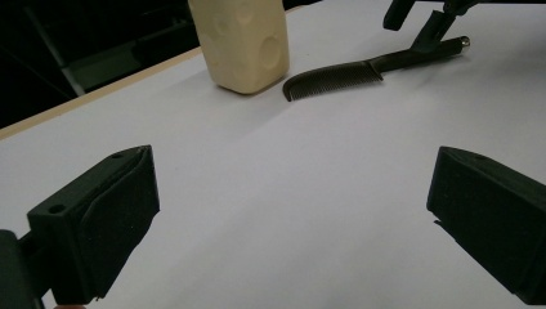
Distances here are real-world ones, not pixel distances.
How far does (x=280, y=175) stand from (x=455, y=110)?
0.580ft

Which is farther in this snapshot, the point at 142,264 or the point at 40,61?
the point at 40,61

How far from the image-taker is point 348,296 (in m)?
0.145

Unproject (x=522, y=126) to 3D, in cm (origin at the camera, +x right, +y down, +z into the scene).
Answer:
(20.5, -2.3, 22.8)

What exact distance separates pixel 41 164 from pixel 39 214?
285 millimetres

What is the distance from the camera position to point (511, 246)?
67 mm

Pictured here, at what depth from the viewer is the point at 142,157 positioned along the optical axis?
0.084 meters

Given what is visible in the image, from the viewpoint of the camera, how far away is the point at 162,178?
23.6cm

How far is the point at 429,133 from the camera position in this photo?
237 mm

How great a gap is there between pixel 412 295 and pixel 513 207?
0.097m

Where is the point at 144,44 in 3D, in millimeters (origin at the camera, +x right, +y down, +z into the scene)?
(-570, -491, 1235)

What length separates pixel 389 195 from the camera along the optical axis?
0.192 meters

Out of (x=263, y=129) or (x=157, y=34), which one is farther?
(x=157, y=34)

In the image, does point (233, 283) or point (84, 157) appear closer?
point (233, 283)

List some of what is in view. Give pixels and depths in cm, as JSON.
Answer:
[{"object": "cream-coloured cup", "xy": [242, 40], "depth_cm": 28.2}]

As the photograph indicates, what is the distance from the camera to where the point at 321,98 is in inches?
11.95

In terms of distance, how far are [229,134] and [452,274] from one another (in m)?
0.204

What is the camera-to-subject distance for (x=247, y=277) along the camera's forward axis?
160 mm
